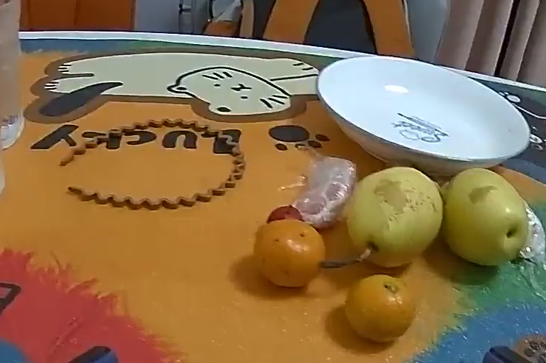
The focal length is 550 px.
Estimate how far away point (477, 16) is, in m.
1.672
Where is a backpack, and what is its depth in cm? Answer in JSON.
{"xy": [314, 1], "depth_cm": 88.5}
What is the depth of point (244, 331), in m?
0.309
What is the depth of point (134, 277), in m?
0.329
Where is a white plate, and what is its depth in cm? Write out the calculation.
Pixel: (420, 114)
Opposite edges: (317, 89), (528, 142)
Size in the image = √((528 - 317)² + (142 - 89)²) = 218 px
Real size ≈ 20.1 cm
Distance from the camera = focal length · real size / size in the image = 550 · 20.1 / 218 = 50.7 cm
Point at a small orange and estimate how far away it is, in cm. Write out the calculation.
Pixel: (290, 250)
Opposite edges: (254, 252), (324, 252)
Size in the image = 324 - 254 = 70 px
Real size ≈ 4.2 cm
Distance from the camera = focal length · real size / size in the image = 550 · 4.2 / 70 = 33.0 cm
